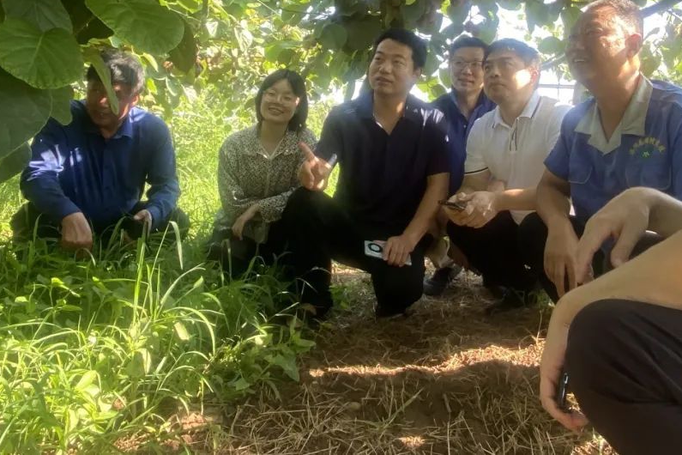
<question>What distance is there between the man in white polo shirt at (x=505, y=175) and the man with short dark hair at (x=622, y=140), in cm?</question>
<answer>65.8 cm</answer>
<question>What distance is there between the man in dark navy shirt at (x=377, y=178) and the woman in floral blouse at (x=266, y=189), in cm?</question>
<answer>43.9 cm</answer>
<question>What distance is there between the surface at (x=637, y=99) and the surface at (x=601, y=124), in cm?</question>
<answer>14.2 cm</answer>
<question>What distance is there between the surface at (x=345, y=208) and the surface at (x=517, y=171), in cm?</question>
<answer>65.5 cm</answer>
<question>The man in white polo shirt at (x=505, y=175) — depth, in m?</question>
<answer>3.095 m</answer>
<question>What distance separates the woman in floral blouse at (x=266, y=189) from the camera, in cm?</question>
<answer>316.0 cm</answer>
